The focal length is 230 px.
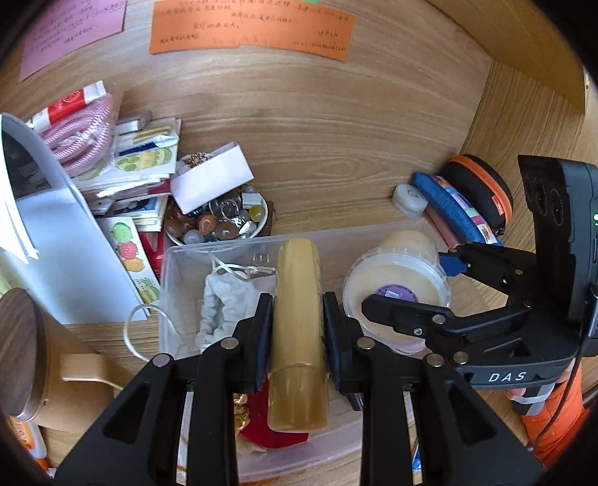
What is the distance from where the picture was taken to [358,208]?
14.49 inches

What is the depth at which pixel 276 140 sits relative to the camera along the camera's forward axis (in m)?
0.25

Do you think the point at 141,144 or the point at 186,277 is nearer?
the point at 141,144

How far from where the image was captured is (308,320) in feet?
0.31

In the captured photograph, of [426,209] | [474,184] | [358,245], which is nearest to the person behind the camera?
[358,245]

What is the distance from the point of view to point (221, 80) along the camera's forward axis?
17.6 cm

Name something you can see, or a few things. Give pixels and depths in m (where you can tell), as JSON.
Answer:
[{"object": "tall mustard-yellow plastic bottle", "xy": [299, 325], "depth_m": 0.093}, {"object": "clear plastic storage bin", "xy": [209, 254]}, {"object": "grey drawstring pouch", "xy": [224, 303], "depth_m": 0.159}]

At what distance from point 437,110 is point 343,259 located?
0.30 m

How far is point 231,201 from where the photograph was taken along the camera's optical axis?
0.21m

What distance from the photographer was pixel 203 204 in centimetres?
20.3

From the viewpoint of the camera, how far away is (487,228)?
0.29 m

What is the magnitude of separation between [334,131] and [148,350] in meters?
0.32

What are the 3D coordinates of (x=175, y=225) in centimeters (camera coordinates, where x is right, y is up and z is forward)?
(-11.6, 1.8, 19.3)

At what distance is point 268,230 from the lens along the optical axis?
25.2 centimetres

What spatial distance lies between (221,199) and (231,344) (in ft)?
0.54

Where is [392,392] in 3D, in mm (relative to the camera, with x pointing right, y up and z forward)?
(27, -43, 53)

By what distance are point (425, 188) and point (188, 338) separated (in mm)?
400

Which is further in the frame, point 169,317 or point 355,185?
point 355,185
